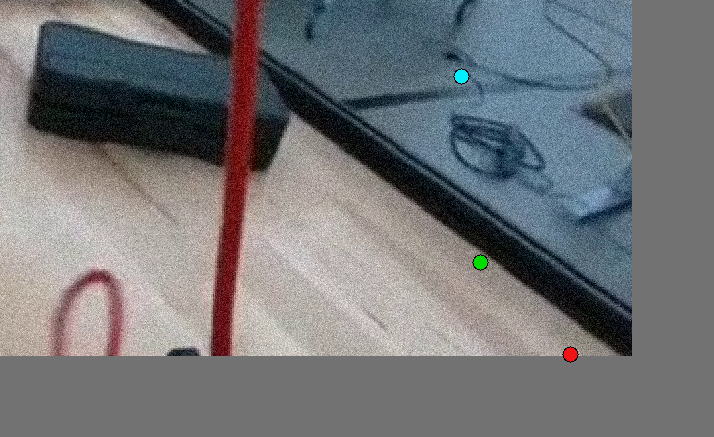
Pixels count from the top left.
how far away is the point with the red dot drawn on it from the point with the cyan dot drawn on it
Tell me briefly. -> Approximately 10.0 feet.
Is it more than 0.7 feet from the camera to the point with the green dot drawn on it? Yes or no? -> Yes.
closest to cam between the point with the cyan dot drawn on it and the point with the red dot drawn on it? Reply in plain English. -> Looks like the point with the red dot drawn on it.
